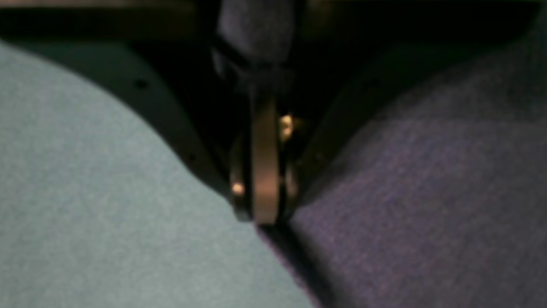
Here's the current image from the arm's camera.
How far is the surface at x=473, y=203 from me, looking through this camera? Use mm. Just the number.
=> 143
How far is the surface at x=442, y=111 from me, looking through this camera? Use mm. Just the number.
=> 137
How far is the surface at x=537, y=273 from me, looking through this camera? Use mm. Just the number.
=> 152
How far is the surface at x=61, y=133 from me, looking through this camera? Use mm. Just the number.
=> 110
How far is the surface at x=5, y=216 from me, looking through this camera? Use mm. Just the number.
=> 108
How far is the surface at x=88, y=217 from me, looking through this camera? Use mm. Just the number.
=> 113
